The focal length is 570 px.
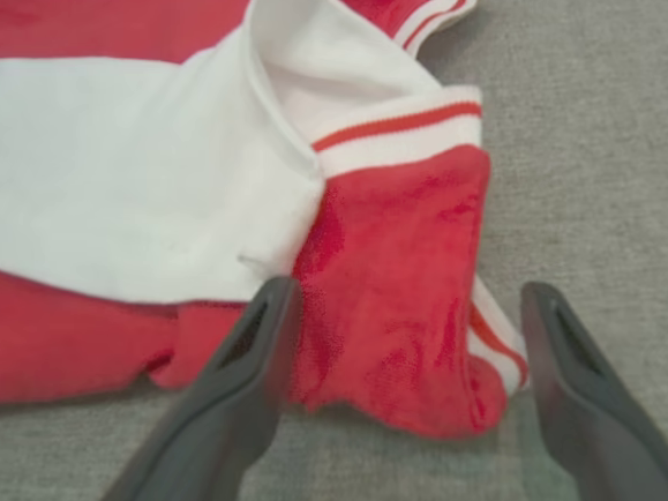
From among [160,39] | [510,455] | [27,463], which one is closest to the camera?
[510,455]

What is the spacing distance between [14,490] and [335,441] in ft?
0.22

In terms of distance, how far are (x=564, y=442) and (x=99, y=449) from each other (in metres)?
0.10

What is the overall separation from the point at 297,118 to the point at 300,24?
0.02m

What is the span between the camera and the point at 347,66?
127mm

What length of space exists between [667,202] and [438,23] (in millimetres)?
84

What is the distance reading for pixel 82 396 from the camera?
13.4cm

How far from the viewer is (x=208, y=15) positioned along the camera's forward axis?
210 mm

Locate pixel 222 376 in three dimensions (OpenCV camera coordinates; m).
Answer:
(-0.016, 0.018, 0.084)

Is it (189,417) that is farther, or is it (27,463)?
(27,463)

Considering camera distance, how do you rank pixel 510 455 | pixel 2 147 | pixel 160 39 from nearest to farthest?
pixel 510 455 → pixel 2 147 → pixel 160 39

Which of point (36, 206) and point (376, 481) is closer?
point (376, 481)

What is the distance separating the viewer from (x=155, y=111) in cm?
14.0

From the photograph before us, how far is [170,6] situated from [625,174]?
177 mm

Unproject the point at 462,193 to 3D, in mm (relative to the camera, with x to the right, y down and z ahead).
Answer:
(26, -12, 110)

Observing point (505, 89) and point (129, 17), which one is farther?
point (129, 17)

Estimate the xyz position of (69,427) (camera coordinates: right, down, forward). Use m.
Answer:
(-0.057, 0.039, 0.130)

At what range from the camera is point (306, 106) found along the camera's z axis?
12.8 centimetres

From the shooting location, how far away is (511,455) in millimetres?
103

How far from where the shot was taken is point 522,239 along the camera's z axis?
129 millimetres

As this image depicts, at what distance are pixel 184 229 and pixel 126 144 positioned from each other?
0.03m

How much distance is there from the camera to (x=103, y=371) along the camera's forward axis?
0.13m

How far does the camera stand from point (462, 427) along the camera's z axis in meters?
0.09
